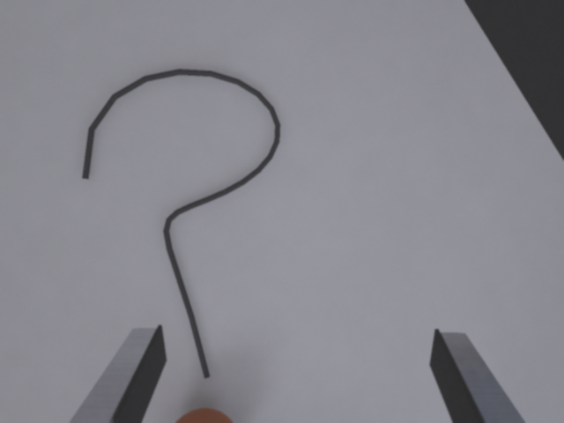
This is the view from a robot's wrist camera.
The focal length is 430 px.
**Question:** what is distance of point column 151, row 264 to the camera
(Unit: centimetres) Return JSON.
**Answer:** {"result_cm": 25.9}

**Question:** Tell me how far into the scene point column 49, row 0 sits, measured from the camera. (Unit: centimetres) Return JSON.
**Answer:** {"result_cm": 25.7}

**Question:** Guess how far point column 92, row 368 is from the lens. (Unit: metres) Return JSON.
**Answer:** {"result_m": 0.250}

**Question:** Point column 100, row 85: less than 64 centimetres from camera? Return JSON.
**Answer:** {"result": true}

